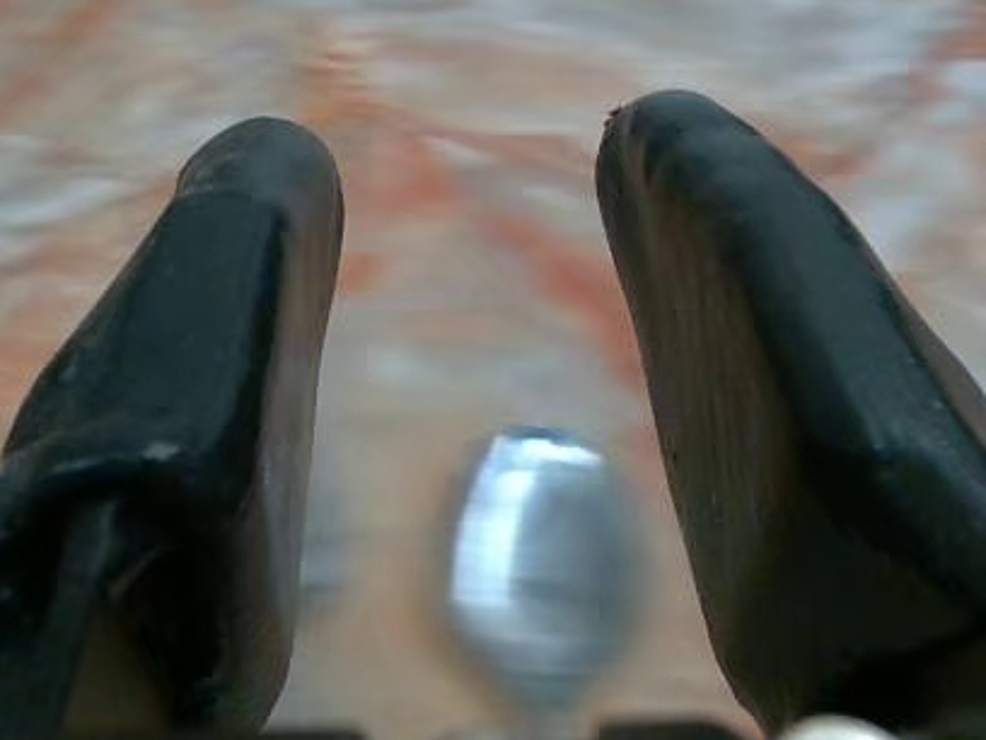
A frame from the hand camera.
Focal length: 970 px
[INFO] the spoon bowl located at (537, 564) width, estimated: 1.4 inches
[INFO] the spoon bowl located at (537, 564) depth value: 7.3 inches
